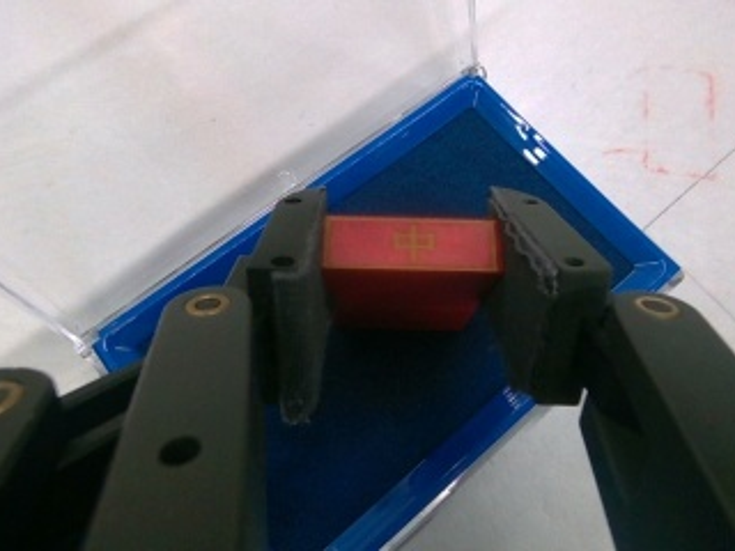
(1) How far is the red block at pixel (x=407, y=269) from me, looking through this camera? Report lengths in cm. Return JSON.
Solution: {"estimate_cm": 9.8}
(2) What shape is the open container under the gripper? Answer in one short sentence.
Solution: It is rectangular.
(3) In terms of distance from the camera, does the spot at (x=347, y=278) exceed the spot at (x=556, y=301)? Return JSON.
Solution: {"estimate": true}
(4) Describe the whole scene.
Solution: A dark gripper holds a red block with a gold-coloured character on it above an open blue case with a clear lid. The case sits on a pale surface that has some faint red marks and thin dark lines.
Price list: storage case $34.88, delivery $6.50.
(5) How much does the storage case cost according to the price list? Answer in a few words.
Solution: $34.88
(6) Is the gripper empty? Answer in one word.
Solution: No
